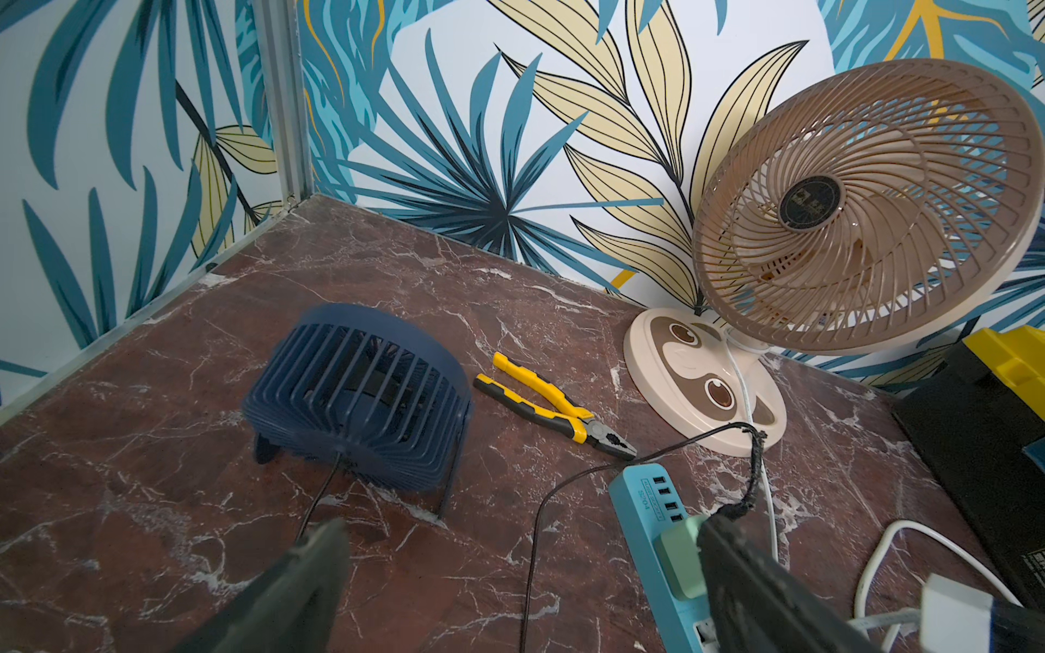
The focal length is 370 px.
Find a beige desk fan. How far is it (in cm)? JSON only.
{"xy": [868, 211], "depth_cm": 30.4}
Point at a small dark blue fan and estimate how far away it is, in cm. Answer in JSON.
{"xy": [361, 390], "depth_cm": 19.7}
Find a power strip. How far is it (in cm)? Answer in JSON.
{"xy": [647, 504], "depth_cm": 31.6}
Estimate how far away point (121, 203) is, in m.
0.34
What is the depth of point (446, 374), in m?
0.23
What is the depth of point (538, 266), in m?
0.60
